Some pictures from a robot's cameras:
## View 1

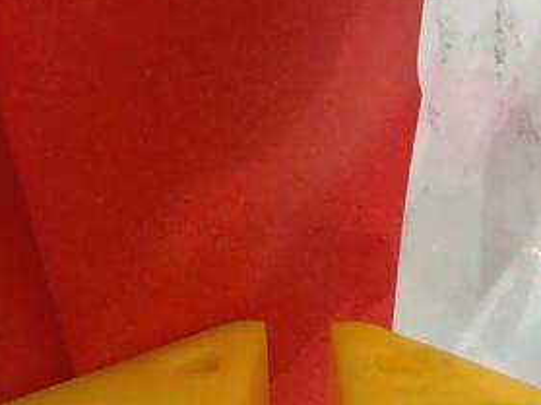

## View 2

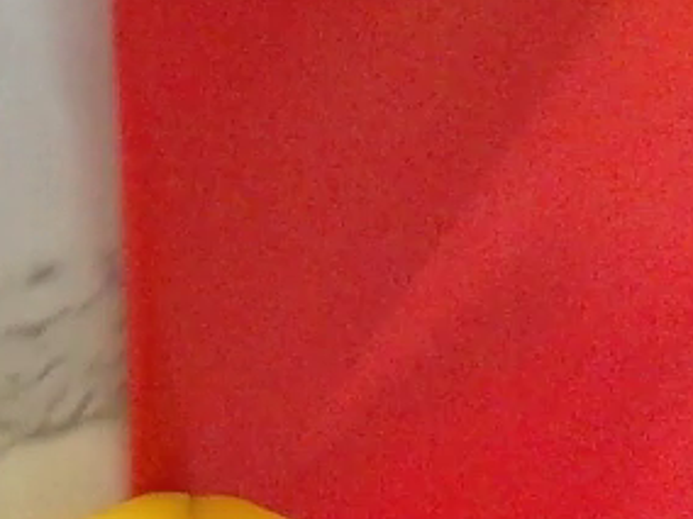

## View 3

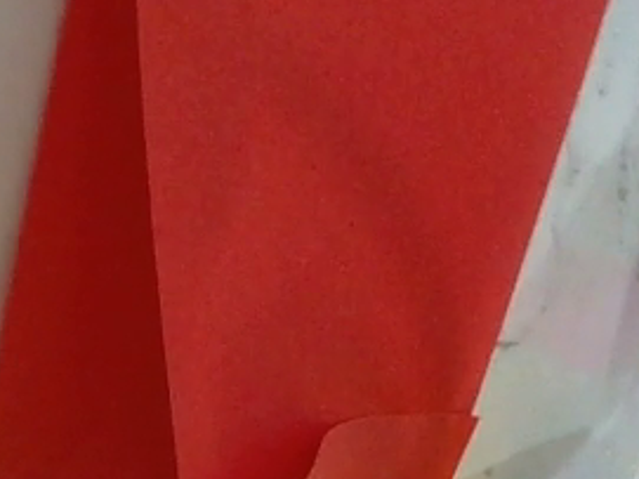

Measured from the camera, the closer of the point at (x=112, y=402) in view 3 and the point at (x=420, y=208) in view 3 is the point at (x=112, y=402) in view 3.
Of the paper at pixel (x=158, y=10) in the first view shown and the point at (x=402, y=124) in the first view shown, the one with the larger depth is the point at (x=402, y=124) in the first view shown.
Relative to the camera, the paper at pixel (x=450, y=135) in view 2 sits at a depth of 98 mm.
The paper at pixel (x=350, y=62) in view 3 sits 111 mm from the camera.
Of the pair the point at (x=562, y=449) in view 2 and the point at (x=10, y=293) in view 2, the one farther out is the point at (x=562, y=449) in view 2.
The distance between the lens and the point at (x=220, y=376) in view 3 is 106 mm.
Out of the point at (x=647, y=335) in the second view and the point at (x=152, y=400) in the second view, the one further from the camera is the point at (x=647, y=335) in the second view.
